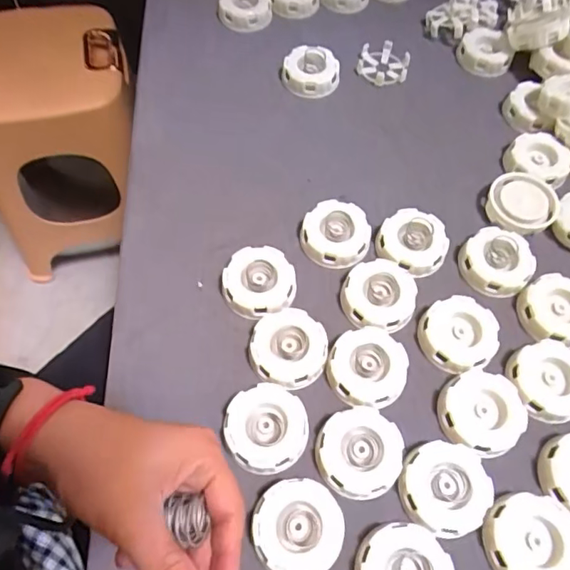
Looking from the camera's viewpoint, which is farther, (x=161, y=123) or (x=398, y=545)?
(x=161, y=123)

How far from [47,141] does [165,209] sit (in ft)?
1.59

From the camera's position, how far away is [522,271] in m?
0.46

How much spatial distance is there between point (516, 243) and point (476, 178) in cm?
9.3

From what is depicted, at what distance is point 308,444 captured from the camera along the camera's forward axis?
1.319ft

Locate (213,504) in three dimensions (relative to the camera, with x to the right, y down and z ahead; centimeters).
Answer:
(-3.7, 11.2, 27.2)

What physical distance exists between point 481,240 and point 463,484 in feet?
0.69

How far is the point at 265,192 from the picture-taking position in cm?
51.5

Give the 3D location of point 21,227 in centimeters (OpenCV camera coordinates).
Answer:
(-53.4, -11.7, 106.7)

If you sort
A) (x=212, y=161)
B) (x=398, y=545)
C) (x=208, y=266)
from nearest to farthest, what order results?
(x=398, y=545)
(x=208, y=266)
(x=212, y=161)

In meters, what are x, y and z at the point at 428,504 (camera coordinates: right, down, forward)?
(0.102, 0.156, 0.374)

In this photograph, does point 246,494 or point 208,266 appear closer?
point 246,494

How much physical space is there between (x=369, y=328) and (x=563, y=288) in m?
0.18

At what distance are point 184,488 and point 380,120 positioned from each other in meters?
0.41

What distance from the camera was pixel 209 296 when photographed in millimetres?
459

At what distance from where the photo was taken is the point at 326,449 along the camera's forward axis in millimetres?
383

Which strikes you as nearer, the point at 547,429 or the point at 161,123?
the point at 547,429

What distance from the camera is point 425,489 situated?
378 mm

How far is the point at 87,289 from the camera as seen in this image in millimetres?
1166

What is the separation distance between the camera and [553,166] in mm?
515

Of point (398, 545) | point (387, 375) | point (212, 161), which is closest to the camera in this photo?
point (398, 545)

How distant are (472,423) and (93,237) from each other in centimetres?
88.8

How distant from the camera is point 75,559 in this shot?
0.37 m
